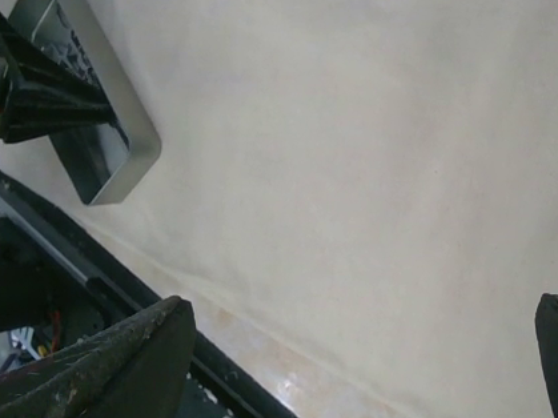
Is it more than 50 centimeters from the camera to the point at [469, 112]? nope
